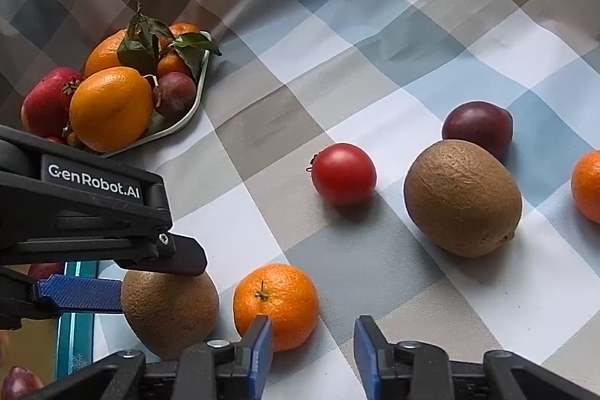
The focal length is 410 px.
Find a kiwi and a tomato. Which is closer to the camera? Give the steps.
Kiwi: pixel (460, 197), depth ≈ 15.8 cm
Tomato: pixel (343, 172), depth ≈ 20.2 cm
Comparison: 15.8 < 20.2
Closer to the camera: kiwi
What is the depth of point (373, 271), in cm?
19.6
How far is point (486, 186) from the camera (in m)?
0.156
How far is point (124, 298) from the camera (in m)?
0.176
